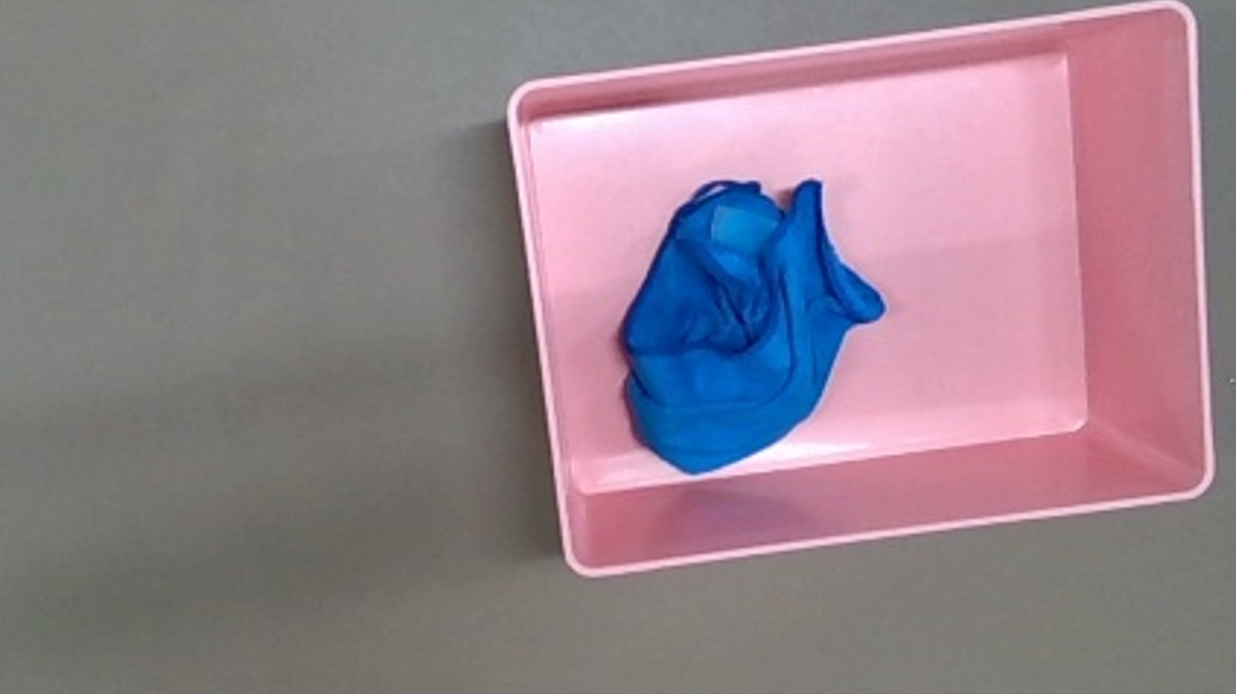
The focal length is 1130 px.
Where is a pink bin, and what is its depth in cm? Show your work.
Pixel: (1010, 167)
Endpoints: (538, 332), (1198, 248)
Apparent size = √((1198 - 538)² + (332 - 248)²) = 665 px
True size ≈ 33.3 cm
Distance from the camera = focal length · true size / apparent size = 1130 · 33.3 / 665 = 56.6 cm
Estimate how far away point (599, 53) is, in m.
0.615
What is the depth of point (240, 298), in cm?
63.5
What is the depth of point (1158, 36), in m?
0.533
